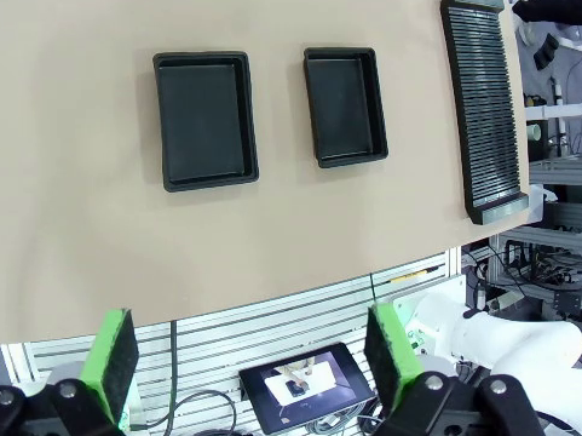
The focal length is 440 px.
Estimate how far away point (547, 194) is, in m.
1.789
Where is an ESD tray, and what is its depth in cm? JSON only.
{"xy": [205, 116], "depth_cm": 62.6}
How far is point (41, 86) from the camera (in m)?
0.541
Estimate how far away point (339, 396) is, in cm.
77.7
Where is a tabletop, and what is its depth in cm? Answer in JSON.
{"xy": [46, 128], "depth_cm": 54.7}
